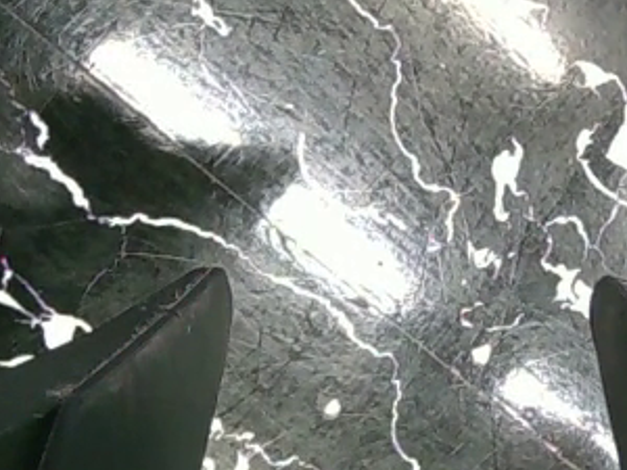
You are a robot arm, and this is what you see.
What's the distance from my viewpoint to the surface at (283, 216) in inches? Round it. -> It's roughly 8 inches from the lens.
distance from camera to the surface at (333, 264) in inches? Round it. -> Its depth is about 9 inches.
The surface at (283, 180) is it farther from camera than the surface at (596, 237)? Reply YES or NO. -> NO
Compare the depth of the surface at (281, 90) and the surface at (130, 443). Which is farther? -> Probably the surface at (281, 90).
